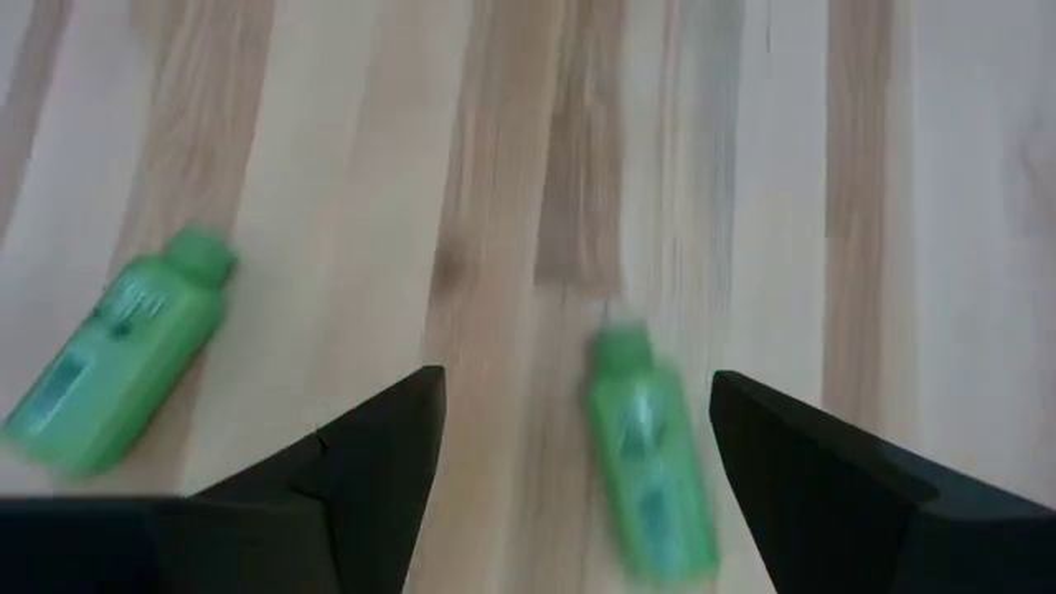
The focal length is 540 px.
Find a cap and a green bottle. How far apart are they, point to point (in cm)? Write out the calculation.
Cap: at (200, 254), depth ≈ 20.4 cm
Green bottle: at (78, 419), depth ≈ 18.8 cm
Offset across the image ≈ 6.9 cm
Depth offset = 20.4 - 18.8 = 1.6 cm
Total distance = √(offset across the image² + depth offset²) = √(6.9² + 1.6²) = 7.1 cm
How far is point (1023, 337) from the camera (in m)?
0.241
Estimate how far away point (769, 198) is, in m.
0.245
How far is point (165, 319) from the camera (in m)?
0.197
